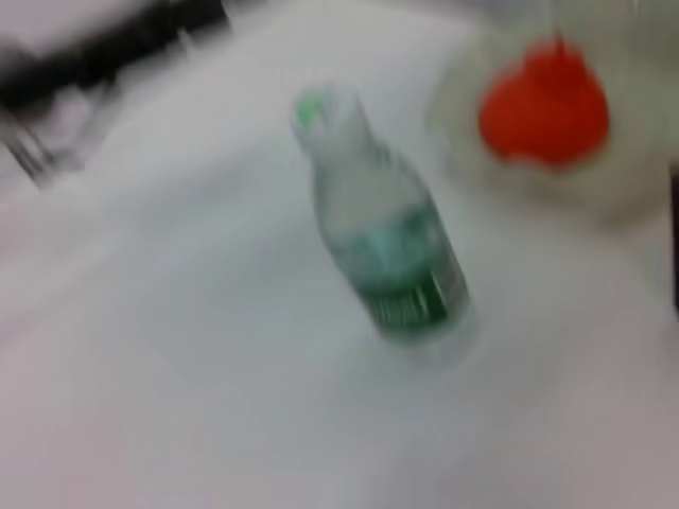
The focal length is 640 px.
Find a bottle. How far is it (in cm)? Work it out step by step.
Position in the image: (383, 233)
Edge pixels: (321, 234), (425, 187)
Size in pixels = sqrt((425 - 321)^2 + (234 - 187)^2) = 114 px
True size: about 5.5 cm
Distance from the camera = focal length * true size / size in pixels = 640 * 5.5 / 114 = 30.9 cm
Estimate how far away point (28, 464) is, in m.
0.434
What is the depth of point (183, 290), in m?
0.495
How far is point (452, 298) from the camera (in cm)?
35.3
